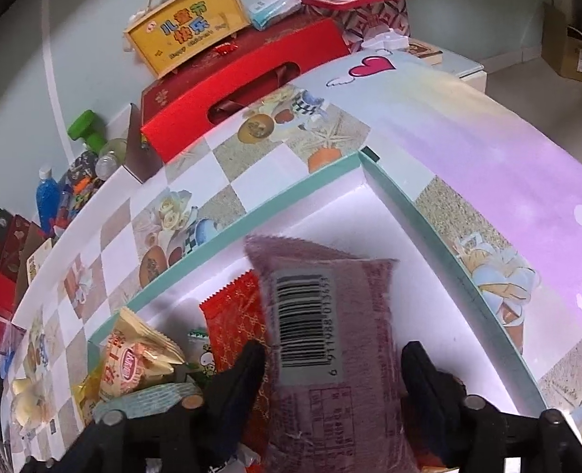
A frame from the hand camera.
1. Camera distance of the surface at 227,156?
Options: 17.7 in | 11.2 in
11.2 in
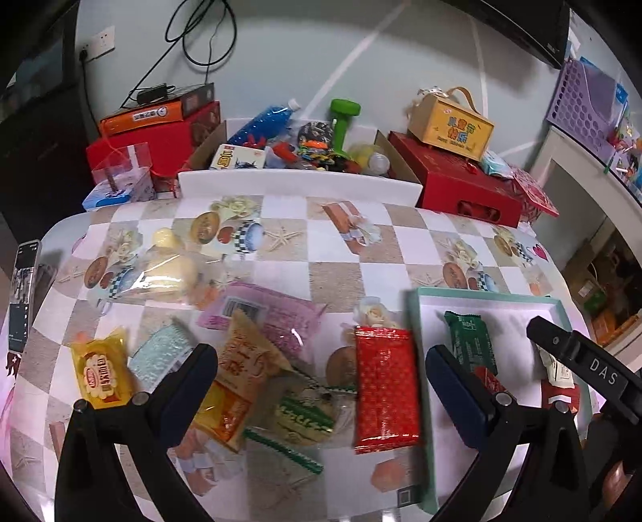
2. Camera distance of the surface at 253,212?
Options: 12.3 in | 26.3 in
12.3 in
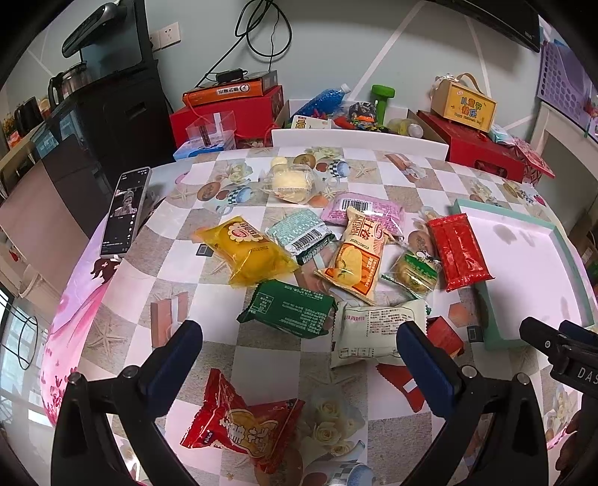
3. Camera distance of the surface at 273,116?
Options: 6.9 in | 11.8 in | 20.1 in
20.1 in
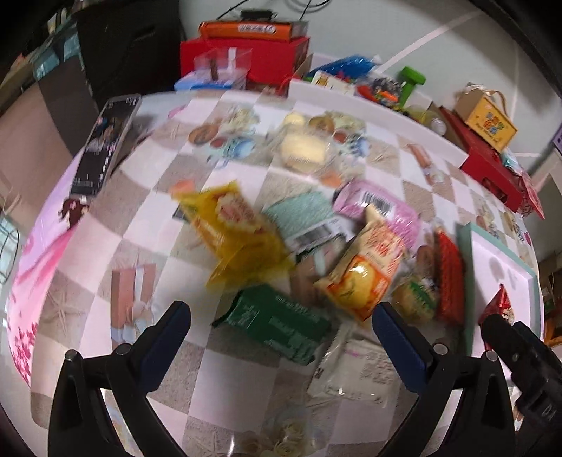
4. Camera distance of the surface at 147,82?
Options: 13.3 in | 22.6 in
13.3 in
